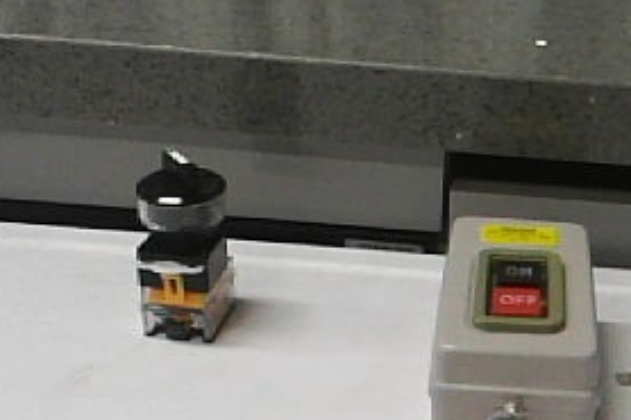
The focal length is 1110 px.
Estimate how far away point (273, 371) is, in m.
0.443
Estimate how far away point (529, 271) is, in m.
0.421
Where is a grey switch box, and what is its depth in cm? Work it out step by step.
Pixel: (516, 341)
Opposite edges: (436, 334), (599, 346)
Size in pixels = √((599 − 436)² + (346 − 334)²) = 163 px
Physical size ≈ 5.6 cm
Depth = focal length × physical size ÷ size in pixels = 1110 × 5.6 ÷ 163 = 38.1 cm
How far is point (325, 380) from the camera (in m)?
0.440
